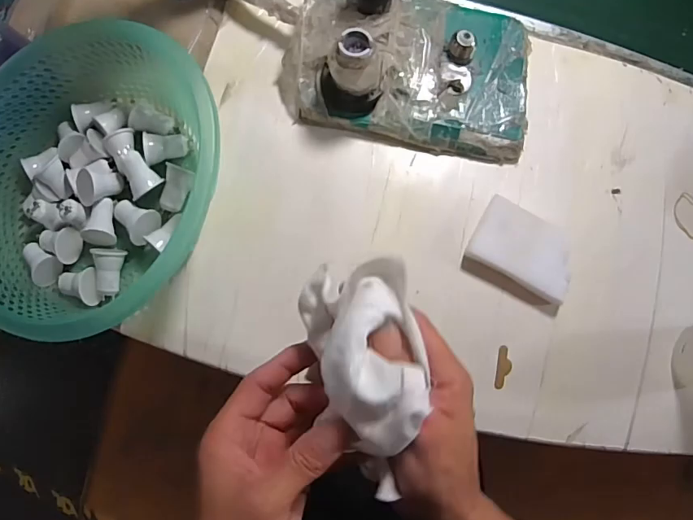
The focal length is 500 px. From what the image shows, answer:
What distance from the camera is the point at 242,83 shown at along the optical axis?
464 mm

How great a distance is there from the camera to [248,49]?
0.472m

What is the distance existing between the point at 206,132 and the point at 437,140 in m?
0.210

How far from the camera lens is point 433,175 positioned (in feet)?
1.467

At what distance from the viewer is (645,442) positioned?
1.341 feet

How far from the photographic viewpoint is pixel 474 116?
438 mm

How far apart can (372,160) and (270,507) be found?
12.23 inches

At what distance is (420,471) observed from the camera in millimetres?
253

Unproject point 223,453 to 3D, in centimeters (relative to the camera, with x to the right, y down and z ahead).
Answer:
(-6.6, 11.3, 26.6)

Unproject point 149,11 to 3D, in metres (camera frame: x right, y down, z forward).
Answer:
(-0.218, -0.277, 0.480)

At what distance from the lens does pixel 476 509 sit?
0.863 feet

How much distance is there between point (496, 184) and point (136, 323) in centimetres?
35.4

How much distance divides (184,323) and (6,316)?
156 millimetres

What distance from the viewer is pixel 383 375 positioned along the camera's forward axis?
0.245 m

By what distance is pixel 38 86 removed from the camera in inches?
15.98

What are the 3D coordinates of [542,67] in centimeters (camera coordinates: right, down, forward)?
(21.1, -19.2, 46.9)
